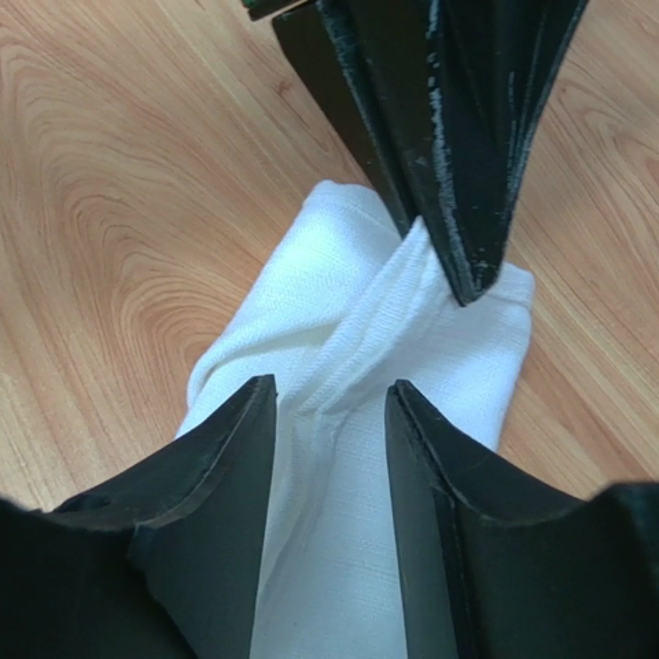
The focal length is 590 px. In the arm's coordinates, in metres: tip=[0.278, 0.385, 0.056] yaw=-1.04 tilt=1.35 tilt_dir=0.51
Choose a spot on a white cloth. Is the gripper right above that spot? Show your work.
White cloth: pixel (352, 323)
Going straight down, the gripper lands at: (320, 421)
Offset right in the picture ≈ 0.005 m
Offset up in the picture ≈ 0.021 m
Picture right, in the arm's axes = (cos(yaw), sin(yaw)) = (cos(-1.04), sin(-1.04)) = (0.506, -0.862)
Picture up, in the arm's axes = (-sin(yaw), cos(yaw)) = (0.862, 0.506)
Move = offset right · picture right + offset up · picture up = 0.005 · (0.506, -0.862) + 0.021 · (0.862, 0.506) = (0.021, 0.006) m
New position = tip + move = (0.278, 0.385) + (0.021, 0.006) = (0.299, 0.391) m
Distance to move = √(0.021² + 0.006²) = 0.022 m
Lined up (within 0.02 m)? 0.022 ≥ 0.02, so no
